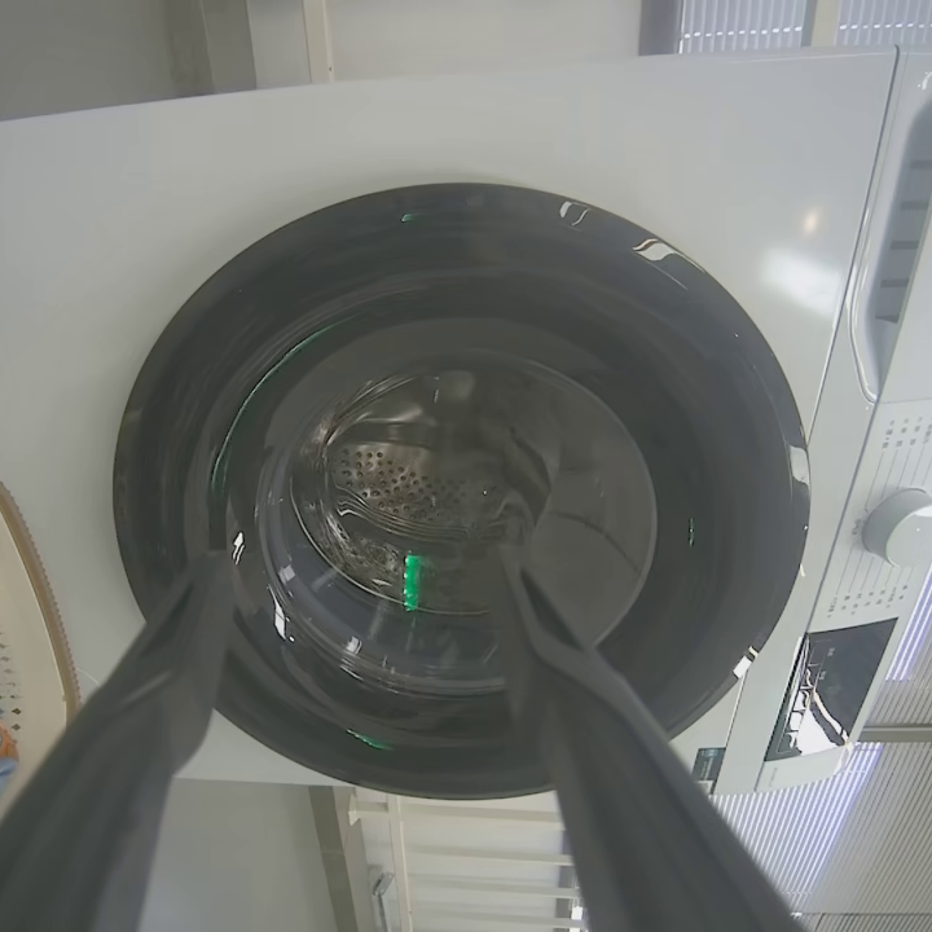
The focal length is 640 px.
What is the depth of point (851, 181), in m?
0.335
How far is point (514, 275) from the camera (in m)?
0.358
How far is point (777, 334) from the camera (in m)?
0.375
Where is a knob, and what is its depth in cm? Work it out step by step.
Pixel: (905, 524)
Edges: (886, 561), (927, 492)
Size in the image = sqrt((927 - 886)^2 + (561 - 492)^2) = 80 px
Actual size ≈ 5.3 cm
Distance = focal length * actual size / size in the image = 640 * 5.3 / 80 = 42.4 cm
